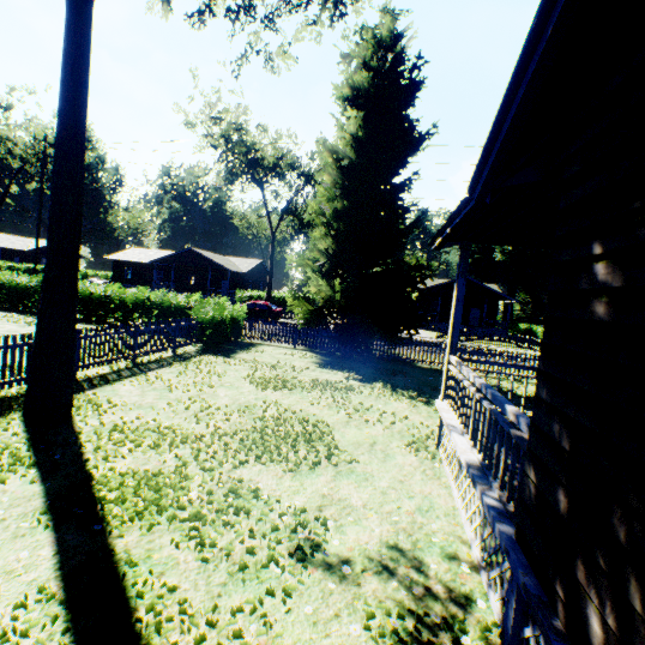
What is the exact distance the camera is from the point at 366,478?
266 inches

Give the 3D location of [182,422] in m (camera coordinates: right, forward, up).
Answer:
(-3.00, 8.15, -2.13)

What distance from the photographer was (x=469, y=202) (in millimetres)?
4843

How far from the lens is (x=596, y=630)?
93.0 inches

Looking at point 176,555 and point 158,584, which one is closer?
point 158,584

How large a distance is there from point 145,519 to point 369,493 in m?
3.32

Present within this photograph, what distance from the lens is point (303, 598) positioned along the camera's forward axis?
4.01 meters

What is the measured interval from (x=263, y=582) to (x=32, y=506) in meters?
3.13

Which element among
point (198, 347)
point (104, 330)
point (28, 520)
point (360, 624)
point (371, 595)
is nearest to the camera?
point (360, 624)

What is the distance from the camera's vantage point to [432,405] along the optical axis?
1204 cm

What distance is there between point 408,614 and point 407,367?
48.7 ft

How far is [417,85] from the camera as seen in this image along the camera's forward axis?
56.7 ft

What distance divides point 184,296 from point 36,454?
49.7ft

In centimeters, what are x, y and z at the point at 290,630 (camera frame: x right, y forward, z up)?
(-30, 363, -281)

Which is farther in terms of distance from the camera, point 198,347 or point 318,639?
point 198,347

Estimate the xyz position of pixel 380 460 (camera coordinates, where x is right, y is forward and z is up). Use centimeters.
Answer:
(110, 757, -265)

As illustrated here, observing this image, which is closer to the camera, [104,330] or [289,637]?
[289,637]

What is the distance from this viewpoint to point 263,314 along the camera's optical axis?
3265 cm

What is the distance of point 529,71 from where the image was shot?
297 centimetres

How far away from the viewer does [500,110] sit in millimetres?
3419

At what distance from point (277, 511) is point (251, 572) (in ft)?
3.96

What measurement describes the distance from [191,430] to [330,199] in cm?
1334

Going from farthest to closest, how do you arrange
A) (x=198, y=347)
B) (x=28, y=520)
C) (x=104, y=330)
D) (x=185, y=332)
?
1. (x=198, y=347)
2. (x=185, y=332)
3. (x=104, y=330)
4. (x=28, y=520)
